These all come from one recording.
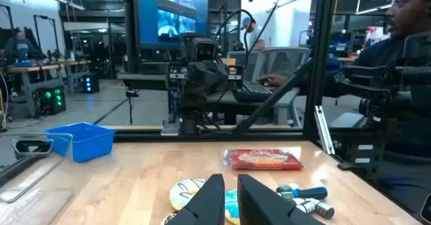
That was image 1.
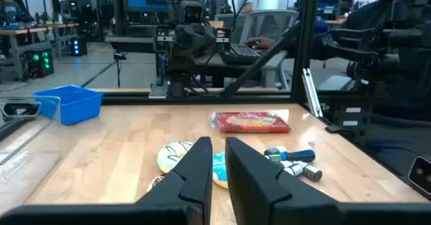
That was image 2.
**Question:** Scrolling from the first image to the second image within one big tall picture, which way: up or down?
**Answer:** down

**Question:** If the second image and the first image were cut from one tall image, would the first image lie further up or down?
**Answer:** up

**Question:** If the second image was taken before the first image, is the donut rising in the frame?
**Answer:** no

